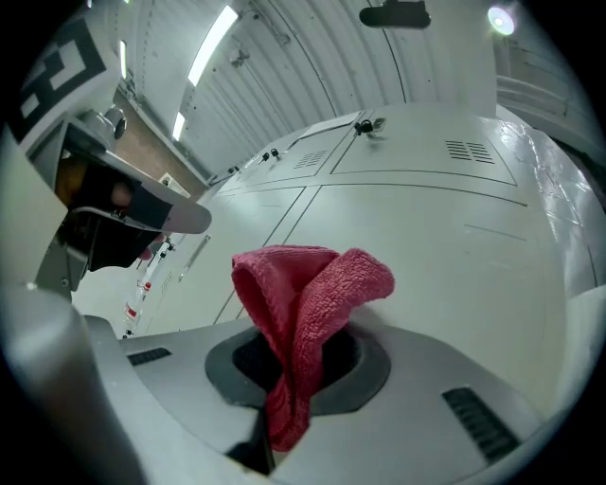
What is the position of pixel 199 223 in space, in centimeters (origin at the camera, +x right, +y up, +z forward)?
(-9.4, 1.5, 11.4)

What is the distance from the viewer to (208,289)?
0.196m

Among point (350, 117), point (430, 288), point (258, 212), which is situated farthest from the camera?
point (350, 117)

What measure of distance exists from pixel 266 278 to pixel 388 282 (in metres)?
0.061

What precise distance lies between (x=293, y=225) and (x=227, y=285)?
0.400 ft

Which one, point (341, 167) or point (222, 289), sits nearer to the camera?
point (222, 289)

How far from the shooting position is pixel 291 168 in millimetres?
315

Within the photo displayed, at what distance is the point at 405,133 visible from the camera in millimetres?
195

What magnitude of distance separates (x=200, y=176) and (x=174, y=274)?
15.664 ft

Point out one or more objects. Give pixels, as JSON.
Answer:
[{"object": "bunched red cloth", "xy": [305, 290]}]

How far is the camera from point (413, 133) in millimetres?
184

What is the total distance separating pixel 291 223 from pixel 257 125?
96.52 inches

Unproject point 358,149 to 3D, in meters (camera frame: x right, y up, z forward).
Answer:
(0.103, 0.165, 0.228)

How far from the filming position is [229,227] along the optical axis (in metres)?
0.285

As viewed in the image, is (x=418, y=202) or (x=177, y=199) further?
(x=418, y=202)

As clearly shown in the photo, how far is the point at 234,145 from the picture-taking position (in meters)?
2.422

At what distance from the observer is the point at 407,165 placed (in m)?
0.151

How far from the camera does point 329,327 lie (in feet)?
0.184
